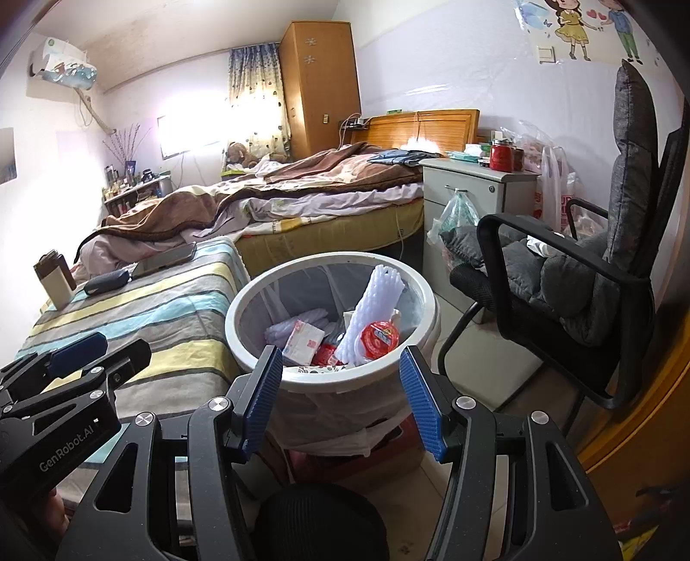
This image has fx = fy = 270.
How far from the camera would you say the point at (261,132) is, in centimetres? 254.7 cm
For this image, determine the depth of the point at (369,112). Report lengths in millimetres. 1985 mm
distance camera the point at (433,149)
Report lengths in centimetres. 130.5 cm
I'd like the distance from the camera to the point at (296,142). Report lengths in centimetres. 241.9 cm
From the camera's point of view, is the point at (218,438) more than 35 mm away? yes
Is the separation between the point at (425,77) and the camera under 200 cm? yes
